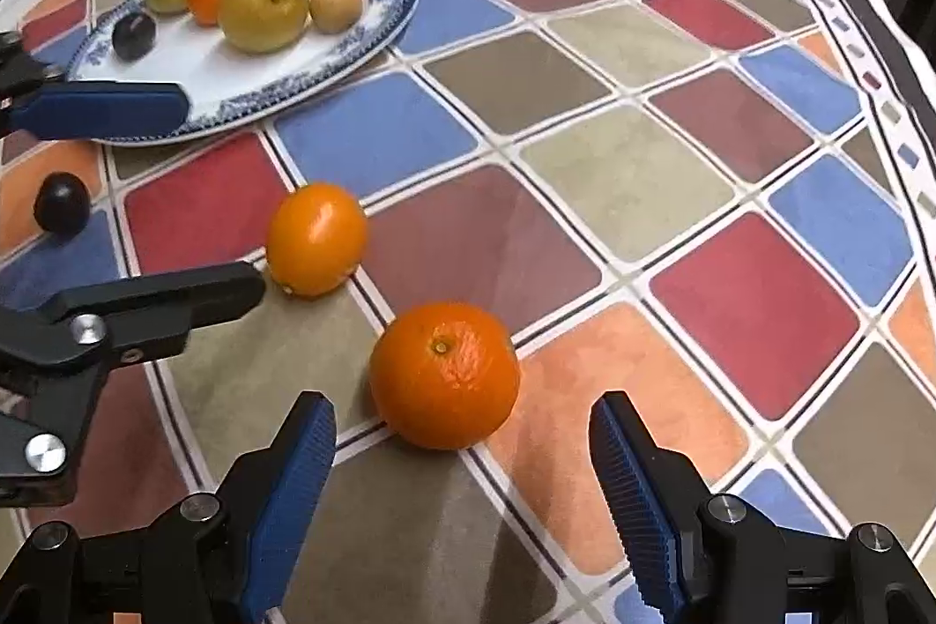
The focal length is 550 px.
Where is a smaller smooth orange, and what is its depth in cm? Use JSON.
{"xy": [315, 238], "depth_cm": 16.0}
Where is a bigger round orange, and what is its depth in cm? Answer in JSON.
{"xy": [443, 375], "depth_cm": 12.9}
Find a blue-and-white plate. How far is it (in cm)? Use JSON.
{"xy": [358, 57], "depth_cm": 23.0}
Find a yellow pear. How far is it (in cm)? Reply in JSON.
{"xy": [263, 7], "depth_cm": 22.7}
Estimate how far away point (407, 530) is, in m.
0.135
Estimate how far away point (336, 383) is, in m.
0.160
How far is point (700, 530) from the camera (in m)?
0.072
